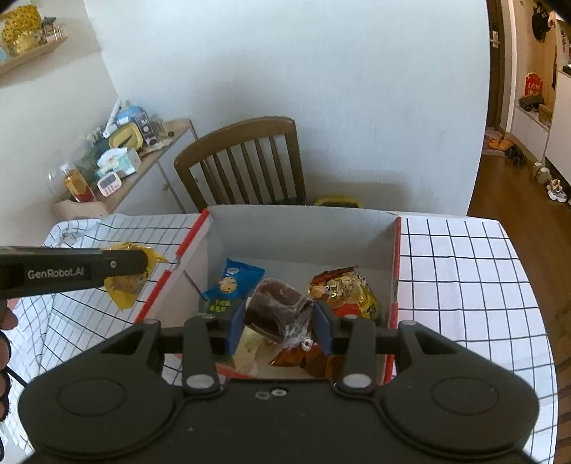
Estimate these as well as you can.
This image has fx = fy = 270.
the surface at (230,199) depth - 104.0 centimeters
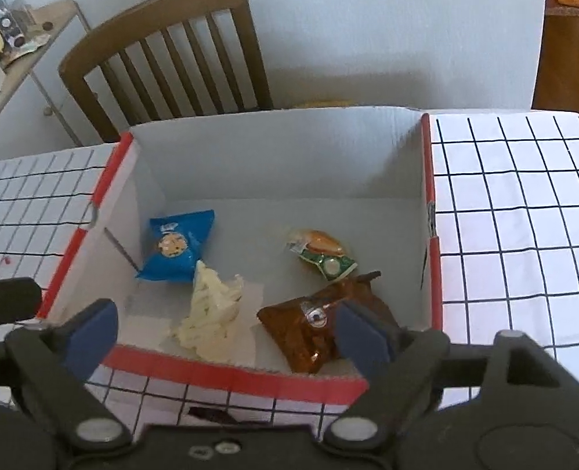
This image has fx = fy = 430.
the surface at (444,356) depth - 8.4 centimeters
